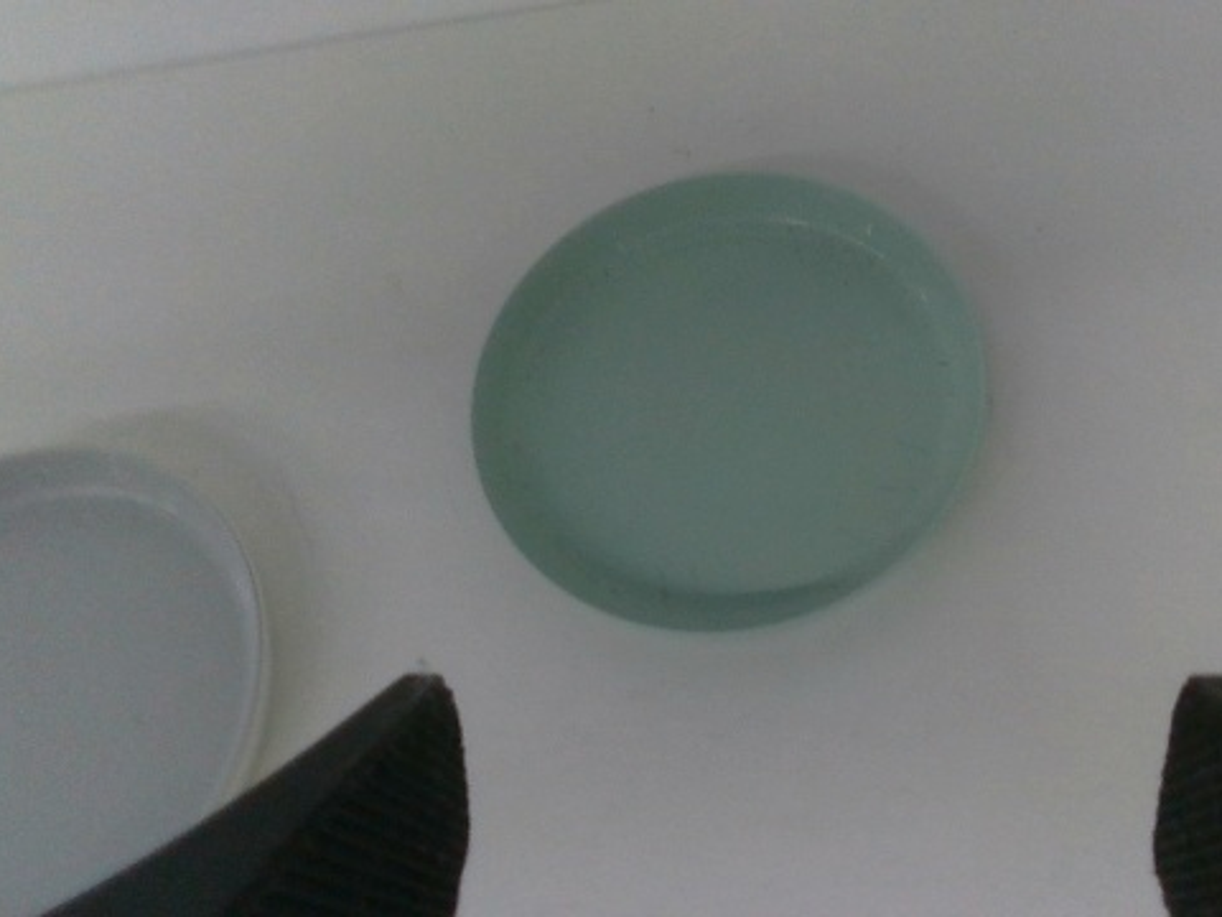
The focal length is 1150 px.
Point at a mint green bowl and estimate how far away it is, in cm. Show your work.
Position in the image: (729, 406)
Edges: (474, 401), (983, 401)
Span in pixels = 983 - 474 = 509 px
Physical span ~ 18.5 cm
Depth = focal length * physical span / span in pixels = 1150 * 18.5 / 509 = 41.8 cm
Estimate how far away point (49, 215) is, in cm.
52.1
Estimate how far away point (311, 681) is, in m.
0.398
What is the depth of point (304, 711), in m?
0.392
